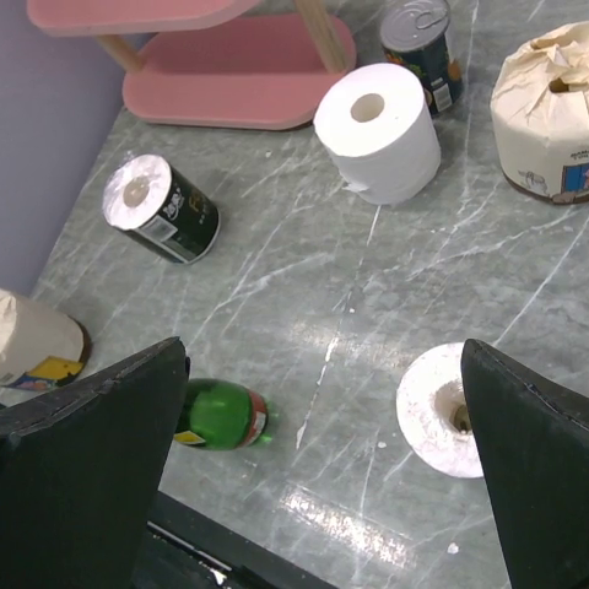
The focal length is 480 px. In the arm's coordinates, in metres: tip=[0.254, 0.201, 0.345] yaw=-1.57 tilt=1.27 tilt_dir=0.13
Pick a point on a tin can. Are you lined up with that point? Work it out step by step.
Tin can: at (416, 33)
Where the gripper would land if lowered straight down: (454, 425)
Error right in the image ~ -0.006 m
Error up in the image ~ 0.377 m
Image right, in the arm's axes = (cos(yaw), sin(yaw)) = (cos(-1.57), sin(-1.57)) = (0.001, -1.000)
Image up, in the arm's axes = (-sin(yaw), cos(yaw)) = (1.000, 0.001)
Move = error right * image right + error up * image up = -0.006 * (0.001, -1.000) + 0.377 * (1.000, 0.001) = (0.377, 0.006) m
Goal = tip + move = (0.254, 0.201) + (0.377, 0.006) = (0.631, 0.207) m
Distance to move = sqrt(0.377**2 + 0.006**2) = 0.377 m
Lined up (within 0.02 m)? 0.377 >= 0.02, so no
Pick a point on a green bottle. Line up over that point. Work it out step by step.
Green bottle: at (225, 416)
Where the gripper would land if lowered straight down: (454, 425)
Error right in the image ~ -0.211 m
Error up in the image ~ 0.016 m
Image right, in the arm's axes = (cos(yaw), sin(yaw)) = (cos(-1.57), sin(-1.57)) = (0.001, -1.000)
Image up, in the arm's axes = (-sin(yaw), cos(yaw)) = (1.000, 0.001)
Move = error right * image right + error up * image up = -0.211 * (0.001, -1.000) + 0.016 * (1.000, 0.001) = (0.016, 0.211) m
Goal = tip + move = (0.254, 0.201) + (0.016, 0.211) = (0.270, 0.412) m
Distance to move = sqrt(0.016**2 + 0.211**2) = 0.212 m
Lined up already (within 0.02 m)? 0.212 >= 0.02, so no
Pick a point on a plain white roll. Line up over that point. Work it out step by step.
Plain white roll: at (372, 122)
Where the gripper would land if lowered straight down: (454, 425)
Error right in the image ~ -0.056 m
Error up in the image ~ 0.287 m
Image right, in the arm's axes = (cos(yaw), sin(yaw)) = (cos(-1.57), sin(-1.57)) = (0.001, -1.000)
Image up, in the arm's axes = (-sin(yaw), cos(yaw)) = (1.000, 0.001)
Move = error right * image right + error up * image up = -0.056 * (0.001, -1.000) + 0.287 * (1.000, 0.001) = (0.287, 0.056) m
Goal = tip + move = (0.254, 0.201) + (0.287, 0.056) = (0.541, 0.257) m
Distance to move = sqrt(0.287**2 + 0.056**2) = 0.292 m
Lined up already (within 0.02 m)? 0.292 >= 0.02, so no
